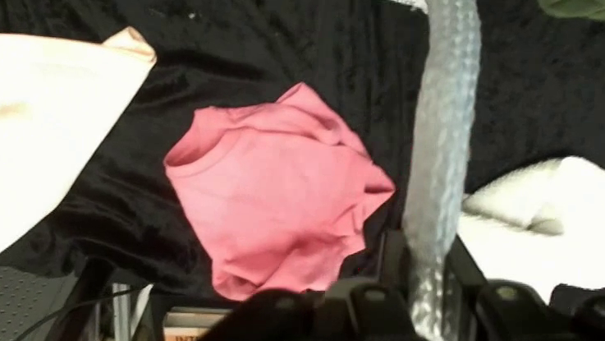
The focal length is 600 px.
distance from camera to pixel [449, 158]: 14.7 cm
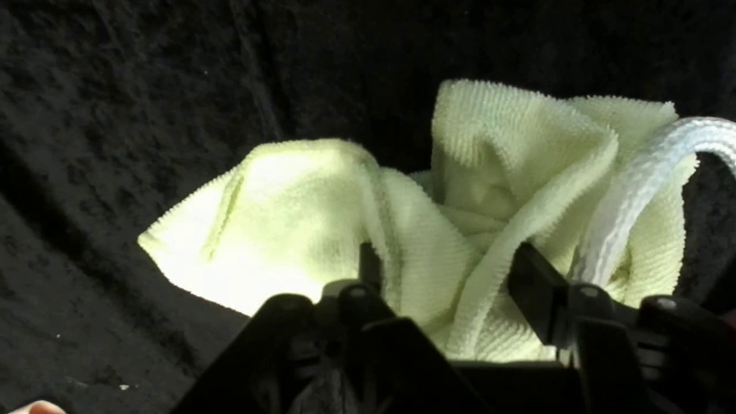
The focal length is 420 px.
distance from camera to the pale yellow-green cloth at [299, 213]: 17.1 cm
